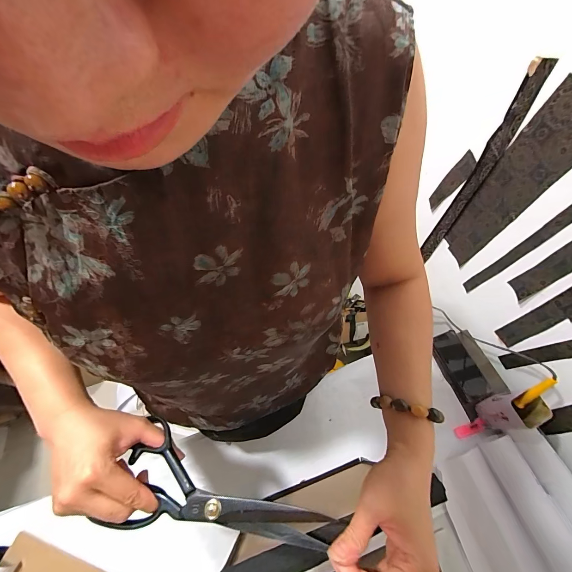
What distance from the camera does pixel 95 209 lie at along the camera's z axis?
15.6 cm

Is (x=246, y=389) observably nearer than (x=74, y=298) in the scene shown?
No

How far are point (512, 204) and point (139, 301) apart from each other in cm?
71.5

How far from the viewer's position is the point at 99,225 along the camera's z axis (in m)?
0.16

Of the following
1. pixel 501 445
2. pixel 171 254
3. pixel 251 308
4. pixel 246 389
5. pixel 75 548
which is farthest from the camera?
pixel 501 445

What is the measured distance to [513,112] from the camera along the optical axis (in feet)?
1.73

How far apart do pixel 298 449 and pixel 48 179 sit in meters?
0.64

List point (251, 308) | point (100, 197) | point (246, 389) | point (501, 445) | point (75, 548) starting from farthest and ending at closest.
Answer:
1. point (501, 445)
2. point (75, 548)
3. point (246, 389)
4. point (251, 308)
5. point (100, 197)

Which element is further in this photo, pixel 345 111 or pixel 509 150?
pixel 509 150

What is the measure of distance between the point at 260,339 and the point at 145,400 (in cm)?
29.9

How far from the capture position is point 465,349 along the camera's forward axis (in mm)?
726

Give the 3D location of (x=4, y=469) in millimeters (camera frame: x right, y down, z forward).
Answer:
(-1227, 800, 1199)

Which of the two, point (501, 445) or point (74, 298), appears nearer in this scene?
point (74, 298)

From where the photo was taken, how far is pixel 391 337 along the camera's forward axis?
337mm

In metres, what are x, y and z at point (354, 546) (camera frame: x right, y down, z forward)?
(0.058, 0.223, 0.234)

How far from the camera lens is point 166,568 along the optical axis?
520mm

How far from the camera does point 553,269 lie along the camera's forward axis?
0.53 m

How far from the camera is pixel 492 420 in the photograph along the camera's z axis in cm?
61.2

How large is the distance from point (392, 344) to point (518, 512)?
0.55 metres

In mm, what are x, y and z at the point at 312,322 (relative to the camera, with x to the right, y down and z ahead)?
(24, 33, 250)

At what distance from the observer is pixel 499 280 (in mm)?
643

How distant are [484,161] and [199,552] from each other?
1.00 metres

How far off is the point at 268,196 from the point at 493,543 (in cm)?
77.2
